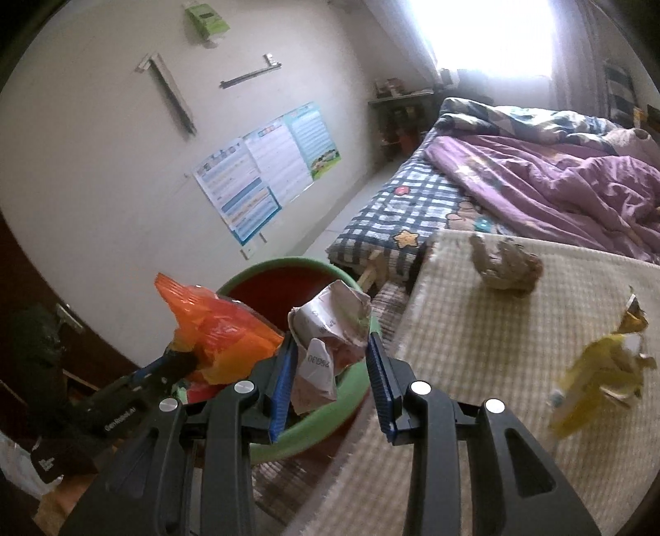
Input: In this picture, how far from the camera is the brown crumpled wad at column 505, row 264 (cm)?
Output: 21.1 centimeters.
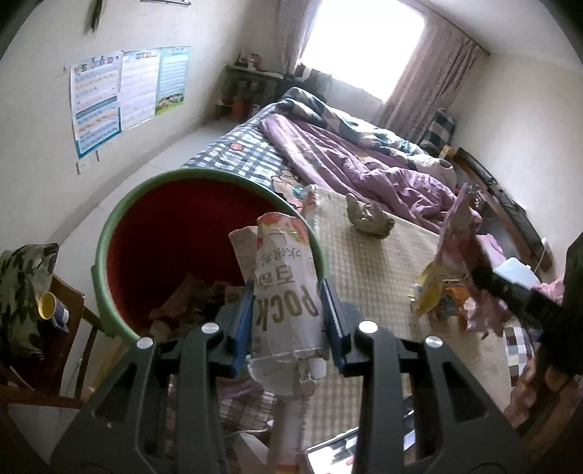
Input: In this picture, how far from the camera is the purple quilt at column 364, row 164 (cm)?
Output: 138.3 centimeters.
